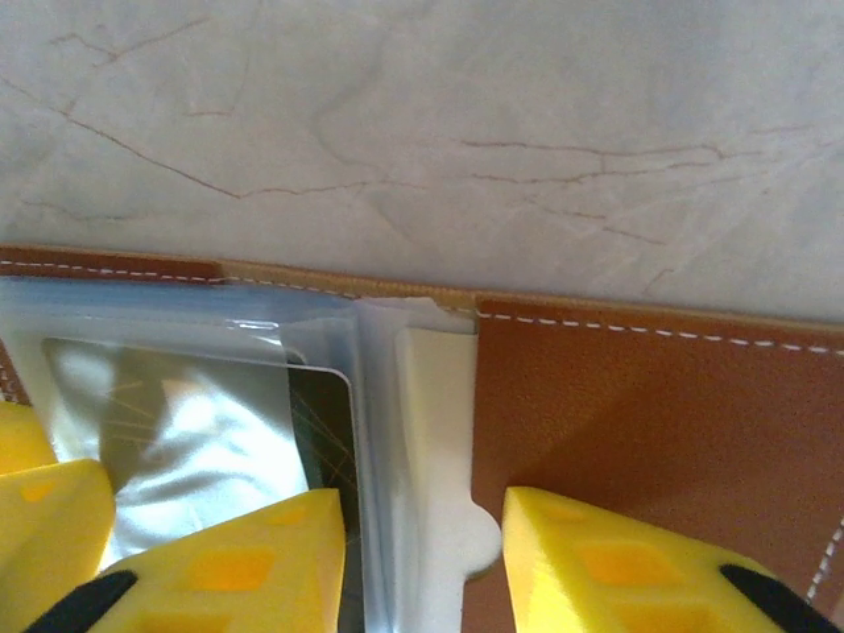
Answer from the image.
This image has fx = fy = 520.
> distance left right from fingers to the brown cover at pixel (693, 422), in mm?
40 millimeters right
